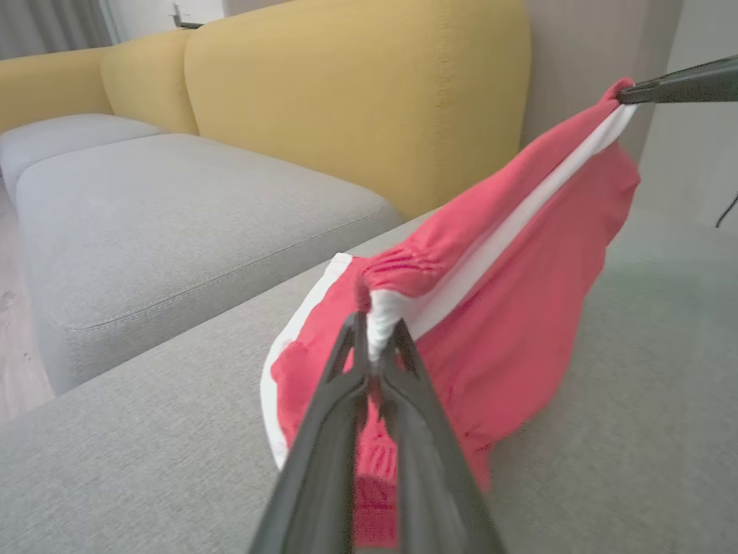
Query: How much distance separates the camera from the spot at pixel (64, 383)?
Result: Around 42.5 cm.
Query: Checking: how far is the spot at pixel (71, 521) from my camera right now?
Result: 18.2 cm from the camera.
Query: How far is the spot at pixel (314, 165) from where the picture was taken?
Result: It's roughly 92.3 cm from the lens.
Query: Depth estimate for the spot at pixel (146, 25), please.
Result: The spot at pixel (146, 25) sits about 210.7 cm away.
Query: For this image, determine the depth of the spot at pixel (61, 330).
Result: That's 42.3 cm.
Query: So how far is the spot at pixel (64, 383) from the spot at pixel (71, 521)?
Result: approx 31.5 cm
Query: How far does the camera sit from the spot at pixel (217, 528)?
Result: The spot at pixel (217, 528) sits about 17.6 cm away.
